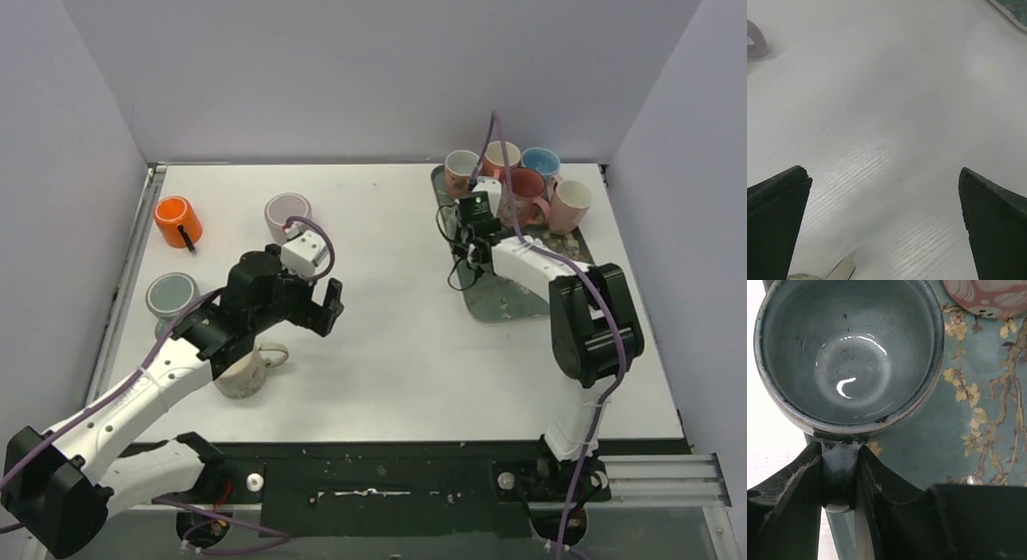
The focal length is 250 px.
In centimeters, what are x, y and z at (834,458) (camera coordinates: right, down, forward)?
(-2.5, 1.8, 11.5)

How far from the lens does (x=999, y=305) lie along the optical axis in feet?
0.58

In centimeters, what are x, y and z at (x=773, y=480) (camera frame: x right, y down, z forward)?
(-4.0, 2.1, 8.3)

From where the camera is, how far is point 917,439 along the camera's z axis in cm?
20.4

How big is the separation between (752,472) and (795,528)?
0.15 metres

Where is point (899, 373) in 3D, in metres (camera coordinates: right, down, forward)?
(0.006, -0.024, 0.132)

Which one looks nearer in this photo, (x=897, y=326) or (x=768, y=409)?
(x=897, y=326)

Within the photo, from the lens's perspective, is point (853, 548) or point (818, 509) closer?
point (818, 509)

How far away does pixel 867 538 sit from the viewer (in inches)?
3.47

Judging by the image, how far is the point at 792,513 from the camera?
0.196ft

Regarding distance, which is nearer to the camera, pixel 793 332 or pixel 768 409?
pixel 793 332

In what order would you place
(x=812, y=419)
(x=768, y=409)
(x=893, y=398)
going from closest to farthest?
(x=812, y=419) < (x=893, y=398) < (x=768, y=409)

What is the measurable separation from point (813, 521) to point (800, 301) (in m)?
0.10

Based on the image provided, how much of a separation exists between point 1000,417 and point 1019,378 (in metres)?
0.03

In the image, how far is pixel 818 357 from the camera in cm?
13.1

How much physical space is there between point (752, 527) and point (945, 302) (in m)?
0.21

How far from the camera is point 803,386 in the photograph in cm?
12.1

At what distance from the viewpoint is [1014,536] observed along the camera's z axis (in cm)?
3.3

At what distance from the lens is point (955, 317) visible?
0.669ft

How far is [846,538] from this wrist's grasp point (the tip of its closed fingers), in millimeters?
95

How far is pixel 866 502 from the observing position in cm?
8.9

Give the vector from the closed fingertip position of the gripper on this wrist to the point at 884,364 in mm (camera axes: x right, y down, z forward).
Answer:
(27, -47, -10)

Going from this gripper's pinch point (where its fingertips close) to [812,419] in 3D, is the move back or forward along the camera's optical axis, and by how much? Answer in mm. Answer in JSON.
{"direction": "back", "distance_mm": 46}

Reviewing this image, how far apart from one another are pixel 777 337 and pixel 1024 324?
189 mm

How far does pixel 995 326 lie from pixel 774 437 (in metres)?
0.19

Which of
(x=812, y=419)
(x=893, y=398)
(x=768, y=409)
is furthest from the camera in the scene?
(x=768, y=409)

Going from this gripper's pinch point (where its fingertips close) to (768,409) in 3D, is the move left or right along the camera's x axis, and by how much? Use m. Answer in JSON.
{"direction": "left", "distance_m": 0.066}
